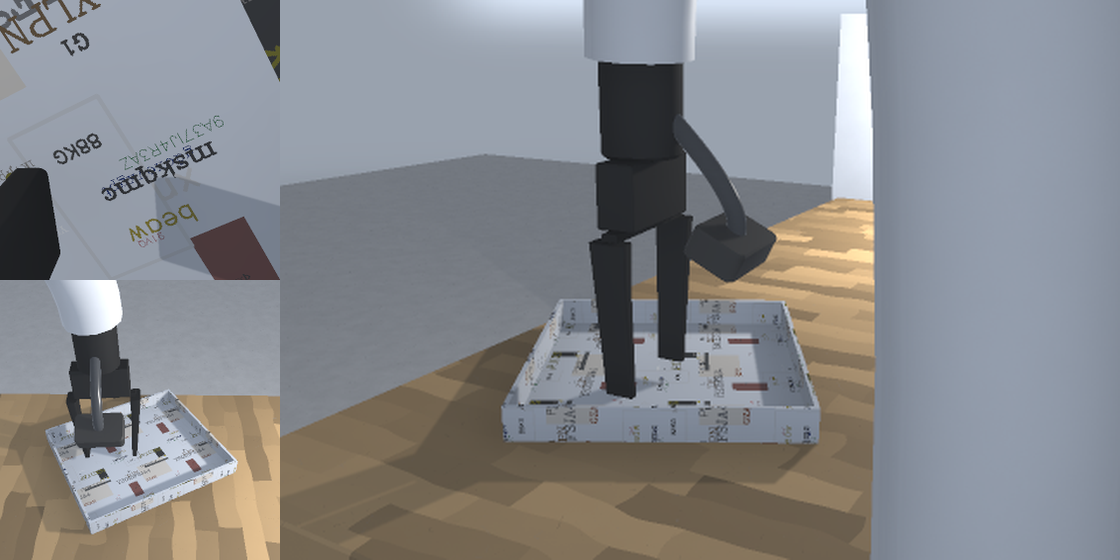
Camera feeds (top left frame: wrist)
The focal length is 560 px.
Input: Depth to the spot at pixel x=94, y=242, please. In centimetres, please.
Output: 14.0 centimetres.
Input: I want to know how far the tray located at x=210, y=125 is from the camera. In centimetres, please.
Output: 12.2 centimetres.
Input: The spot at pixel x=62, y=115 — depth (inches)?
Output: 5.0 inches.
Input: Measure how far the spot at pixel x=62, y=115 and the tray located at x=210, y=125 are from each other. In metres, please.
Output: 0.032 metres.
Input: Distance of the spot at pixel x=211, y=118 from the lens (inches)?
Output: 4.8 inches.
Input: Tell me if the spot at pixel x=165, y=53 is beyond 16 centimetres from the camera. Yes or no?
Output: No.
